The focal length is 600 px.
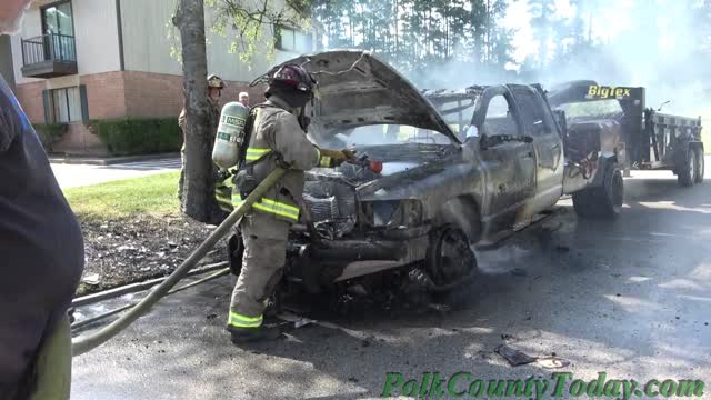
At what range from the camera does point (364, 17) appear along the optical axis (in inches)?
701

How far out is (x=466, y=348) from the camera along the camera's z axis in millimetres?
3977

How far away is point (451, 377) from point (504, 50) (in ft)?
80.2

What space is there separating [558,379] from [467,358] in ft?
1.92

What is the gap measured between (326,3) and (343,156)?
24.5ft

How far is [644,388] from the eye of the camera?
333cm

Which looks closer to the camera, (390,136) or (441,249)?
(441,249)

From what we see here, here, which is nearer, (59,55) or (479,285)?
(479,285)

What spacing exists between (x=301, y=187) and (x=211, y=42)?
20212 millimetres

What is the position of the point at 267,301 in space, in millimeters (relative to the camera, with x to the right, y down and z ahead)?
(-681, 784, 4609)

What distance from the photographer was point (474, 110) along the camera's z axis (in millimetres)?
5805

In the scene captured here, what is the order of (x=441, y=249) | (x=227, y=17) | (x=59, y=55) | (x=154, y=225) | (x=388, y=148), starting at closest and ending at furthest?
(x=441, y=249) → (x=388, y=148) → (x=154, y=225) → (x=227, y=17) → (x=59, y=55)

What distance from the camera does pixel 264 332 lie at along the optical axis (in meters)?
4.20

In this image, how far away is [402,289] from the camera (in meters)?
5.08

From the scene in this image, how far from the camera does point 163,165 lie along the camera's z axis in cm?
1731

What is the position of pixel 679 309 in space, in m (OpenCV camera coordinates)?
(2.50, 0.84, 4.61)

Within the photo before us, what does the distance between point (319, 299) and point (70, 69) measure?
20587 millimetres

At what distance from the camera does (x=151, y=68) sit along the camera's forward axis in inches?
853

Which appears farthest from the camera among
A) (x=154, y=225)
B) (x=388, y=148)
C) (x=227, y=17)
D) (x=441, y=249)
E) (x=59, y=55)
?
(x=59, y=55)

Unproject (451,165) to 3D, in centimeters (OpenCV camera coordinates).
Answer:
(82, -30, 508)

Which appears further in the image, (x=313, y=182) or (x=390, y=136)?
(x=390, y=136)

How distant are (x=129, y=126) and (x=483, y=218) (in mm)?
17447

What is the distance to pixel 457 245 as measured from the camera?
16.4 feet
